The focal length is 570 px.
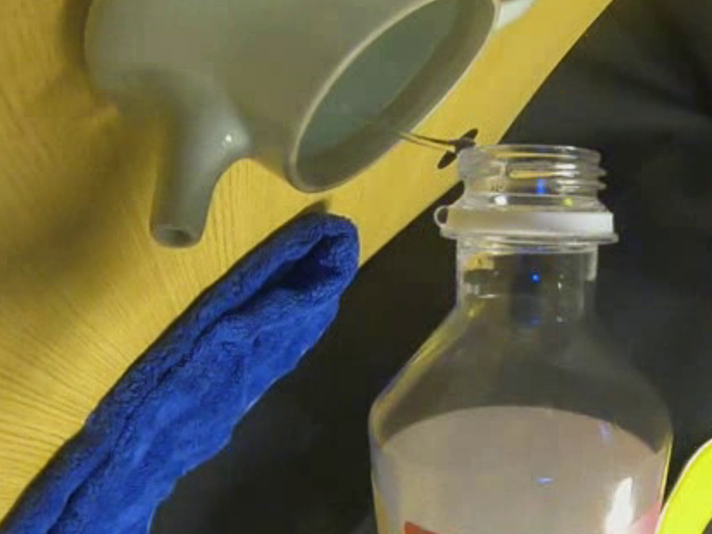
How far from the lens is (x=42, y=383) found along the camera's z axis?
8.27 inches

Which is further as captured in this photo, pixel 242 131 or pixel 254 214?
pixel 254 214

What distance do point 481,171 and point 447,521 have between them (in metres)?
0.07

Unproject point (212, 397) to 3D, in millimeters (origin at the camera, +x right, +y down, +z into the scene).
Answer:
(-88, 83, 318)

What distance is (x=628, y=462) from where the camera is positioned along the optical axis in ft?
0.25

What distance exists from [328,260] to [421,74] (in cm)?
24.3

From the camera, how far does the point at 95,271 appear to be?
20.8 cm

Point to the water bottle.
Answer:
[521, 490]

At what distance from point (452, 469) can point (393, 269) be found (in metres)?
0.56

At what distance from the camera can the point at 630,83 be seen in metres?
0.56

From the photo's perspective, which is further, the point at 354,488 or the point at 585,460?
the point at 354,488

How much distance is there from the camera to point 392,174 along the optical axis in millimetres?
494

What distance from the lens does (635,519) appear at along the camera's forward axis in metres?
0.07

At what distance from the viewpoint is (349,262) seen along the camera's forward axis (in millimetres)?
388

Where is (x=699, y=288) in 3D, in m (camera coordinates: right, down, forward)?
(0.448, 0.018, 0.637)

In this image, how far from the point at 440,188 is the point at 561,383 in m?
0.60

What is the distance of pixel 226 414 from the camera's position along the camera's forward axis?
342 millimetres

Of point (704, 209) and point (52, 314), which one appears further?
point (704, 209)
